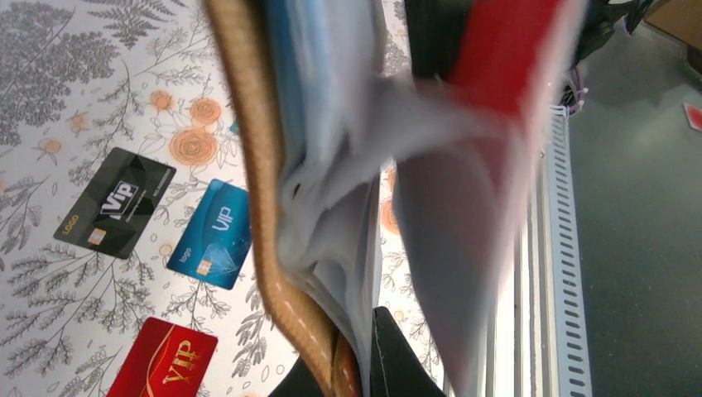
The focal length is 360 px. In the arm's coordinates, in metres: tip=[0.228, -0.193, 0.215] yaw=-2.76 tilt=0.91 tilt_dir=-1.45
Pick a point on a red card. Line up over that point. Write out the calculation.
Red card: pixel (171, 351)
Spot straight below the gripper: (277, 349)
Gap right in the image ≈ -0.075 m
Gap up in the image ≈ -0.002 m
Image right, in the arm's axes = (cos(yaw), sin(yaw)) = (cos(-2.76), sin(-2.76)) = (-0.928, -0.372)
Image up, in the arm's axes = (-sin(yaw), cos(yaw)) = (0.372, -0.928)
Move = gap right × image right + gap up × image up = -0.075 × (-0.928, -0.372) + (-0.002) × (0.372, -0.928) = (0.069, 0.030) m
Goal = tip + move = (0.228, -0.193) + (0.069, 0.030) = (0.297, -0.163) m
Distance to move = √(0.069² + 0.030²) = 0.075 m
Already lined up (within 0.02 m)? 0.075 ≥ 0.02, so no
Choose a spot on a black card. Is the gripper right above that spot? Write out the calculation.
Black card: pixel (106, 221)
Spot straight below the gripper: (277, 349)
Gap right in the image ≈ -0.139 m
Gap up in the image ≈ 0.090 m
Image right, in the arm's axes = (cos(yaw), sin(yaw)) = (cos(-2.76), sin(-2.76)) = (-0.928, -0.372)
Image up, in the arm's axes = (-sin(yaw), cos(yaw)) = (0.372, -0.928)
Move = gap right × image right + gap up × image up = -0.139 × (-0.928, -0.372) + 0.090 × (0.372, -0.928) = (0.162, -0.032) m
Goal = tip + move = (0.228, -0.193) + (0.162, -0.032) = (0.390, -0.225) m
Distance to move = √(0.162² + (-0.032)²) = 0.165 m
Lined up (within 0.02 m)? 0.165 ≥ 0.02, so no
